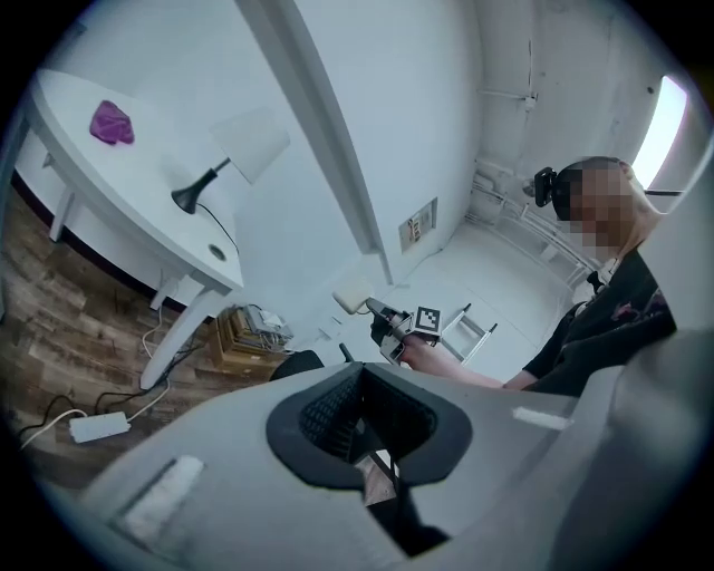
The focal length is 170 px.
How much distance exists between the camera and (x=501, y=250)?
197.1cm

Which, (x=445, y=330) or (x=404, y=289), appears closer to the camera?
(x=445, y=330)

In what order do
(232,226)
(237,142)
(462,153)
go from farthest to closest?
1. (462,153)
2. (232,226)
3. (237,142)

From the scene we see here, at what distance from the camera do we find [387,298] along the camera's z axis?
80.21 inches

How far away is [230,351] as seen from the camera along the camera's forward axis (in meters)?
0.862

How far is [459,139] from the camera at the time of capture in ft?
3.651

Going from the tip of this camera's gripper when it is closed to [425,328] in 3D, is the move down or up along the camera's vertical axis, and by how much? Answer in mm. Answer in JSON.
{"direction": "down", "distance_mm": 50}

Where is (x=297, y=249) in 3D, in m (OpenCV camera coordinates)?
(-0.417, -0.218, 1.100)

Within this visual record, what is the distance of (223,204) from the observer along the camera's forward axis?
2.128 ft

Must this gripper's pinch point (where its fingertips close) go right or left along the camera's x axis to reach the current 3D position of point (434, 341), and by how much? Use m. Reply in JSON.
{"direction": "right", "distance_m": 0.173}

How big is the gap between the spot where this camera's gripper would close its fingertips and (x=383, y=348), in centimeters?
28.9

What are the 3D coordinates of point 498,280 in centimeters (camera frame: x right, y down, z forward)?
(181.0, -1.1, 183.5)

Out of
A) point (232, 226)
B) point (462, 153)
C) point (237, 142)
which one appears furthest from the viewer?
point (462, 153)

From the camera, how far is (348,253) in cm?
143.8

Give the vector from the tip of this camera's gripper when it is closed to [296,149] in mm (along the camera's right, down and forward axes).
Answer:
(-322, -714, 585)

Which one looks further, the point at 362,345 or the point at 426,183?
the point at 362,345

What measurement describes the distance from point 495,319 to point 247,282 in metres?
2.486

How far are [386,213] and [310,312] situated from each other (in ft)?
3.671

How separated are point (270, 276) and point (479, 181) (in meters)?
2.486

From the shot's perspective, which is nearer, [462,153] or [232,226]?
[232,226]

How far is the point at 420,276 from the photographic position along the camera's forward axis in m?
2.092

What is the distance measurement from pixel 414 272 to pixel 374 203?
129.2 centimetres

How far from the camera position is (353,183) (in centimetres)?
100.6

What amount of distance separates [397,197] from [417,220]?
495 millimetres

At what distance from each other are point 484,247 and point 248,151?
2.717 m

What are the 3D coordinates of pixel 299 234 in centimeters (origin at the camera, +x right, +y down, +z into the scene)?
(-38.2, -30.2, 103.9)

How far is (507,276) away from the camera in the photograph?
5.974 ft
